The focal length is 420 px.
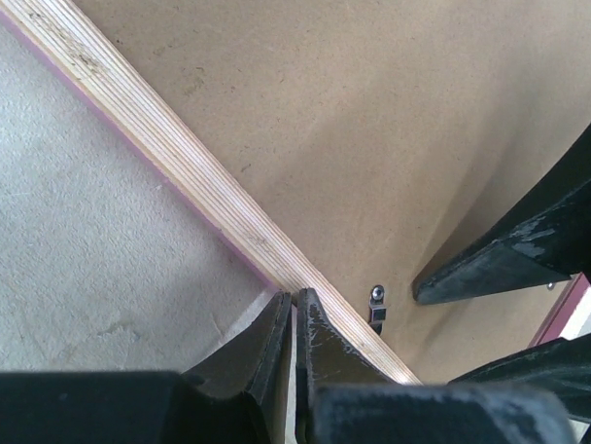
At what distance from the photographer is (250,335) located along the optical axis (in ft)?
0.327

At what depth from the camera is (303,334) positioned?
101 mm

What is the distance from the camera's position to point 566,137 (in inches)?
9.15

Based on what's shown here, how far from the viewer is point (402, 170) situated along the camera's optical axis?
0.181 metres

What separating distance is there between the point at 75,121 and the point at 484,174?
178 millimetres

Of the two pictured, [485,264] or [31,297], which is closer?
[31,297]

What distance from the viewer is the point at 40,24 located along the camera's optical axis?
0.115 m

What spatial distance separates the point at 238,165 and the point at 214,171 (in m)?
0.016

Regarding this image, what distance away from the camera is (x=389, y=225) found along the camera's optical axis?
180 millimetres

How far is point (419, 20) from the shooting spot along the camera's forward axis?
18.2 centimetres

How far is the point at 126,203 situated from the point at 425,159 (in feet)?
0.410

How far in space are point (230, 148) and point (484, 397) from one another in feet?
0.425

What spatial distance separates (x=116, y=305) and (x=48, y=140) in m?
0.056

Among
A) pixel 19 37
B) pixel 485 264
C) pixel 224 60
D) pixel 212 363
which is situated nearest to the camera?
pixel 212 363

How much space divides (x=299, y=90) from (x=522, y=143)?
0.438 feet

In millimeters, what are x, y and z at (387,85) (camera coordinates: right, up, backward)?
(39, 57, -174)

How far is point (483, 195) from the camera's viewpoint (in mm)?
205

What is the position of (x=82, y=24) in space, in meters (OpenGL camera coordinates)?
(-0.058, 0.054, -0.117)

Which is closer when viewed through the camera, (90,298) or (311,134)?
(90,298)

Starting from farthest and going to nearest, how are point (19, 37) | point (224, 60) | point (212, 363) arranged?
point (224, 60)
point (19, 37)
point (212, 363)

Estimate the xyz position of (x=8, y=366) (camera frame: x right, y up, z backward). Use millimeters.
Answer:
(-87, -44, -131)

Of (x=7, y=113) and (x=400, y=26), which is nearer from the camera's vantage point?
(x=7, y=113)

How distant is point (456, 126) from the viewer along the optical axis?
0.193 metres
